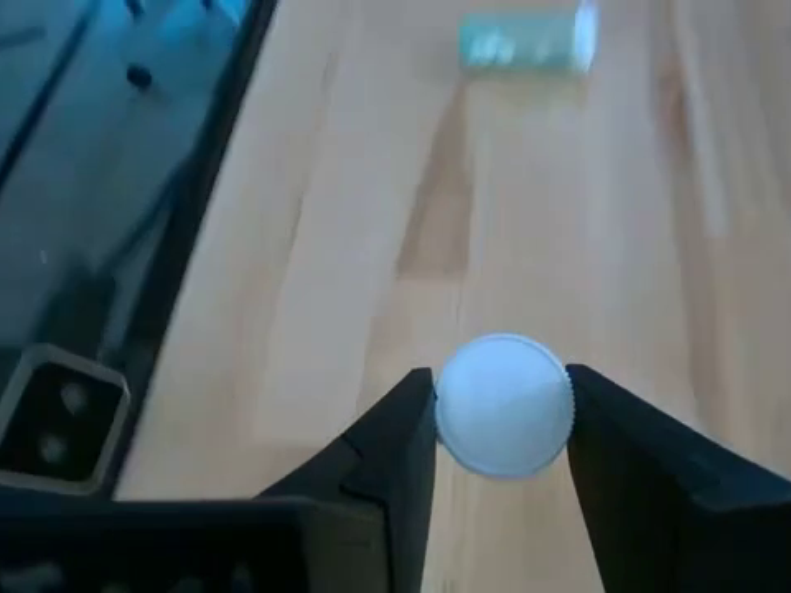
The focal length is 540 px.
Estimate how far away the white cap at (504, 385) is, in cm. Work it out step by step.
Actual span ≈ 2.6 cm
Edge pixels: (504, 335), (504, 476)
Span in pixels = 476 − 335 = 141 px
Distance from the camera = focal length × actual span ÷ span in pixels = 540 × 2.6 ÷ 141 = 10.0 cm
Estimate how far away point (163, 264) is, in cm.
25.1
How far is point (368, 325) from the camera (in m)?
0.220
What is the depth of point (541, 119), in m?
0.252
